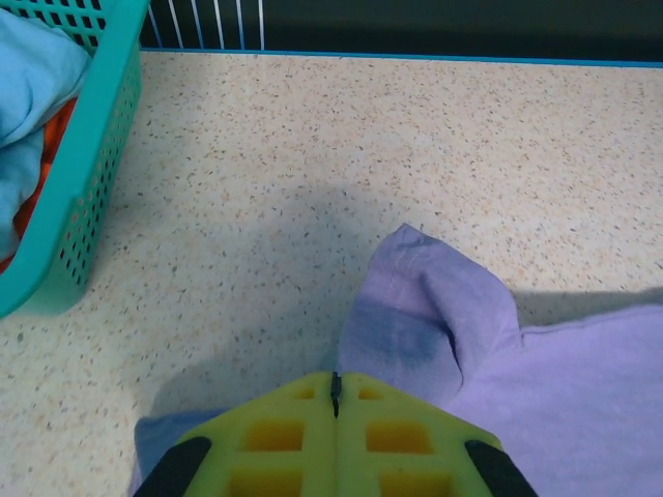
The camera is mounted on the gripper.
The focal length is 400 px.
Input: Depth-wise, the surface at (555, 243) or the surface at (148, 417): which comes first?
Output: the surface at (148, 417)
Input: Work out how far the surface at (70, 349) is from the surface at (555, 243). Answer in millimetres.
Output: 342 millimetres
Input: please estimate depth for the surface at (577, 218)
Answer in millimetres.
Output: 320 millimetres
Input: From the viewpoint of this shot, is the surface at (70, 349) under 500 millimetres away? Yes or no?
Output: yes
Input: closer to camera: the surface at (624, 104) or the surface at (192, 284)?
Output: the surface at (192, 284)
